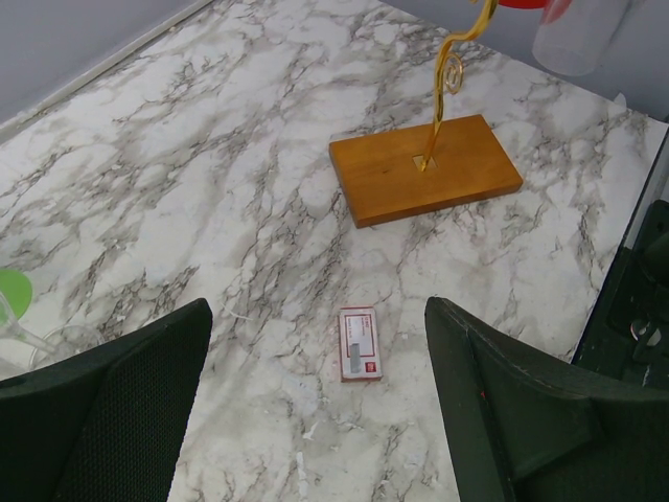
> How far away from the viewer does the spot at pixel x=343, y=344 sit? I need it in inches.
15.6 inches
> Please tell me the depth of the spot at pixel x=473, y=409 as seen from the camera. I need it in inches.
4.0 inches
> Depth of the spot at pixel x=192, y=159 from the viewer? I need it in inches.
20.3 inches
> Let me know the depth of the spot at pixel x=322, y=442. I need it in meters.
0.365 meters
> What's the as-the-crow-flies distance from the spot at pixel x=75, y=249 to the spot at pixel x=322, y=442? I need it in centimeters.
33.7 centimeters
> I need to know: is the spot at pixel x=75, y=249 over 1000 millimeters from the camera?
No
